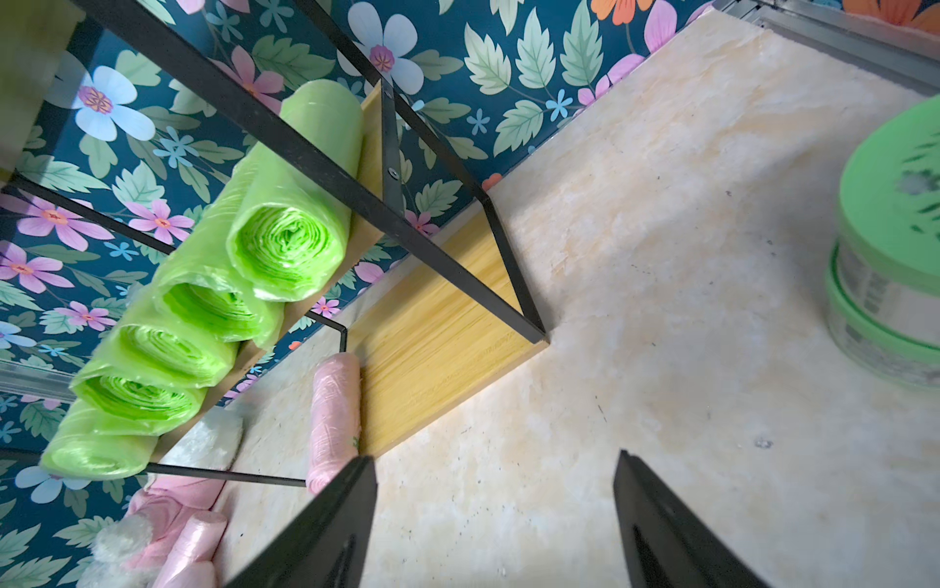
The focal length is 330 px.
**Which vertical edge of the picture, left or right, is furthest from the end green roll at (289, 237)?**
Right

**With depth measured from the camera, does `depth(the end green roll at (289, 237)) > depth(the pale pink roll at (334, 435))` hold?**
No

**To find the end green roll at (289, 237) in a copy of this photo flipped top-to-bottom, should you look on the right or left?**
Left

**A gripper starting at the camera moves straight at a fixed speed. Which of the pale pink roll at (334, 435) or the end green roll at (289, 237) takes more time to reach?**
The pale pink roll

